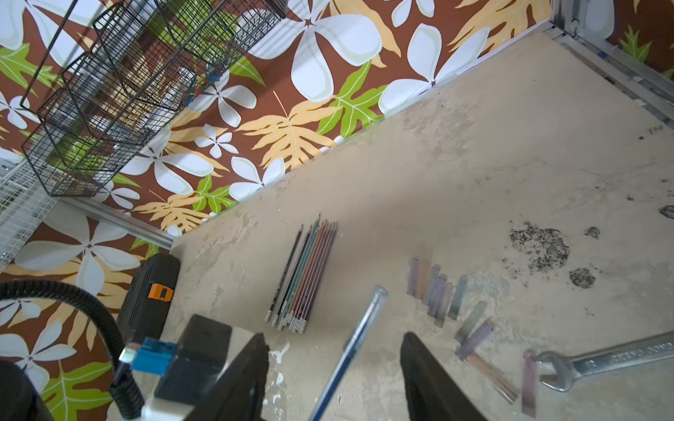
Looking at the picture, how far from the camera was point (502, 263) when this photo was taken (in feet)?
0.96

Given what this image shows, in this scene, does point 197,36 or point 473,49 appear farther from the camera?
point 473,49

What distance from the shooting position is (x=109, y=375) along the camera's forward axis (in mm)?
659

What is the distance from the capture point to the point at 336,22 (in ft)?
1.40

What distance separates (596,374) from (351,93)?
0.52 meters

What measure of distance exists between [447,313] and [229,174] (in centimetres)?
62.4

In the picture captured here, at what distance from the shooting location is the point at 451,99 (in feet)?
1.49

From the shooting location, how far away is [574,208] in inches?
10.93

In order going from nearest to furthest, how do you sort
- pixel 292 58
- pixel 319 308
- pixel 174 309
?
pixel 319 308 < pixel 292 58 < pixel 174 309

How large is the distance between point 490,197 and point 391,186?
151 millimetres

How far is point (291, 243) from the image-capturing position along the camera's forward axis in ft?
1.68

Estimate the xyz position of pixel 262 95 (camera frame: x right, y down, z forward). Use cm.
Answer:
(-16.0, -23.2, 51.9)

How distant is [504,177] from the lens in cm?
33.5

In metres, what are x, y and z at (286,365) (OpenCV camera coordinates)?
(-0.079, 0.228, 0.383)

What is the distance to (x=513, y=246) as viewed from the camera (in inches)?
11.51

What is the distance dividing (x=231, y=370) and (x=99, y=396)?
91.0cm

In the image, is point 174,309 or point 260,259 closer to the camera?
point 260,259

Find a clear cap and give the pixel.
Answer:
[377, 296]

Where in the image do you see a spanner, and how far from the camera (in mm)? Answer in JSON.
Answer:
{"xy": [607, 357], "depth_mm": 216}
